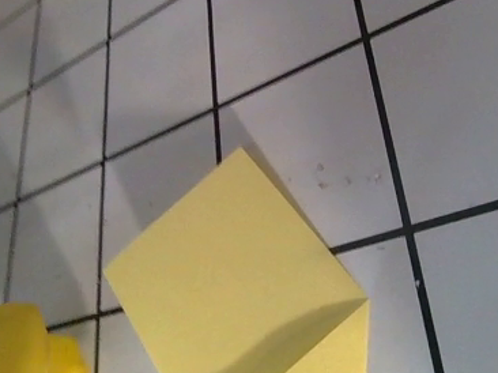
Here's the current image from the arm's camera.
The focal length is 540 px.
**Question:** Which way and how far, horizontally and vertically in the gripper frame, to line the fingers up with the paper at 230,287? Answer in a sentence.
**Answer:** The gripper should go 36 millimetres to the left and 118 millimetres down.

